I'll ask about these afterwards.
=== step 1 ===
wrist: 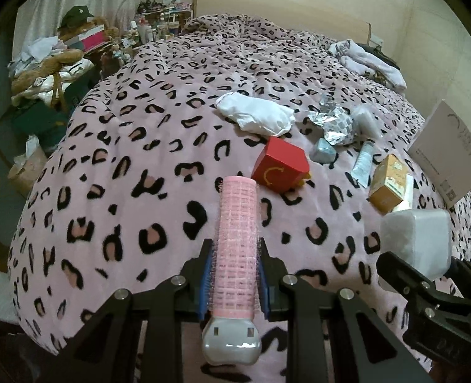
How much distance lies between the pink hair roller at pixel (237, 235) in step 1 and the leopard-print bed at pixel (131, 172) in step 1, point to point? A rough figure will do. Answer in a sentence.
The pink hair roller at pixel (237, 235) in step 1 and the leopard-print bed at pixel (131, 172) in step 1 sit about 19cm from each other.
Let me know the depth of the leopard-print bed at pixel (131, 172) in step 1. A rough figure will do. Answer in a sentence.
From the lens, the leopard-print bed at pixel (131, 172) in step 1 is about 22cm away.
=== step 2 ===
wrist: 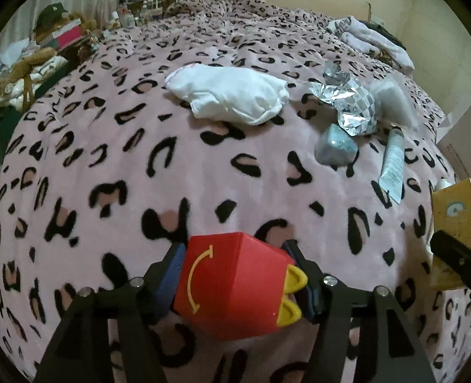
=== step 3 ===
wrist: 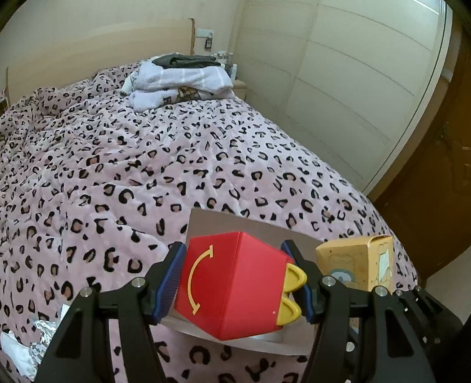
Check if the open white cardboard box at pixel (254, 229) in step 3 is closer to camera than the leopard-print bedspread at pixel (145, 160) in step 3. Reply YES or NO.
YES.
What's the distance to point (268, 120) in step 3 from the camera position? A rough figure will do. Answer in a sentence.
The estimated depth of point (268, 120) in step 3 from the camera is 77cm.
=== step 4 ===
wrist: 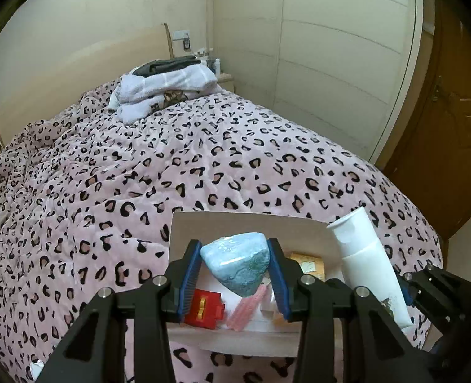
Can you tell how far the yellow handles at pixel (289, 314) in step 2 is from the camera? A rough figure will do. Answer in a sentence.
The camera is separated from the yellow handles at pixel (289, 314) in step 2 by 7cm.
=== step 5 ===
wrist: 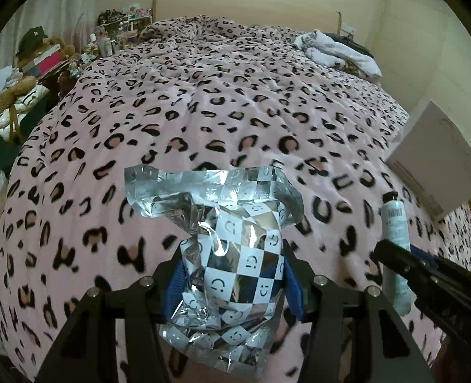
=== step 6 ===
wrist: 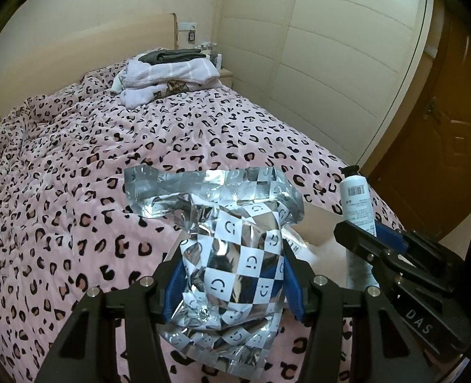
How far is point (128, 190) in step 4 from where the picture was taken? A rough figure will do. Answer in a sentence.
As far as I can tell, point (128, 190) in step 4 is 41cm from the camera.
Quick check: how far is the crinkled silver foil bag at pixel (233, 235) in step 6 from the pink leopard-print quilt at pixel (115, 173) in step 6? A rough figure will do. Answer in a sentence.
The estimated distance from the pink leopard-print quilt at pixel (115, 173) in step 6 to the crinkled silver foil bag at pixel (233, 235) in step 6 is 46cm.
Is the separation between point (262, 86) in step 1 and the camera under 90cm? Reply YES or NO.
YES.
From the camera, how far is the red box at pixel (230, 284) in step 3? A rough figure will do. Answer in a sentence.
The red box at pixel (230, 284) in step 3 sits 7cm from the camera.
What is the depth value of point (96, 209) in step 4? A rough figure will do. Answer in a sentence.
The range from the camera to point (96, 209) in step 4 is 36cm.
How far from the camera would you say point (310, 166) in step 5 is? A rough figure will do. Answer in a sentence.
Looking through the camera, point (310, 166) in step 5 is about 26cm away.
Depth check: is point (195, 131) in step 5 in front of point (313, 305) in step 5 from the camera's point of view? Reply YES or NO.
NO.
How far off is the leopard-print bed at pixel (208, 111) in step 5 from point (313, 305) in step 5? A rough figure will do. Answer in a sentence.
Measured point to point, point (313, 305) in step 5 and the leopard-print bed at pixel (208, 111) in step 5 are 34cm apart.
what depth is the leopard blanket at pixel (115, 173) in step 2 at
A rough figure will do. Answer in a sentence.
The distance from the camera to the leopard blanket at pixel (115, 173) in step 2 comes out to 14cm.
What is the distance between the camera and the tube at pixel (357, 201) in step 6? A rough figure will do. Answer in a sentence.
The picture puts the tube at pixel (357, 201) in step 6 at a depth of 12cm.
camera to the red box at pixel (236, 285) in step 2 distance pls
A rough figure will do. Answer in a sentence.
The picture puts the red box at pixel (236, 285) in step 2 at a depth of 7cm.
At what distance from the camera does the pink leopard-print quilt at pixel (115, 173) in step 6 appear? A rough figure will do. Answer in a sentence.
Seen from the camera, the pink leopard-print quilt at pixel (115, 173) in step 6 lies at a depth of 42cm.
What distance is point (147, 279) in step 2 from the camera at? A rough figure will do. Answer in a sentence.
The distance from the camera to point (147, 279) in step 2 is 8cm.
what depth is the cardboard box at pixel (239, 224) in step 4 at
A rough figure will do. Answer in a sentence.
The cardboard box at pixel (239, 224) in step 4 is at a depth of 16cm.
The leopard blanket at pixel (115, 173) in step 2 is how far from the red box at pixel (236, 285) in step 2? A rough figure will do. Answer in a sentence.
Measured point to point, the red box at pixel (236, 285) in step 2 and the leopard blanket at pixel (115, 173) in step 2 are 13cm apart.
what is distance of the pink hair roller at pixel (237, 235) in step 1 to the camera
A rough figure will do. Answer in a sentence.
The estimated depth of the pink hair roller at pixel (237, 235) in step 1 from the camera is 10cm.
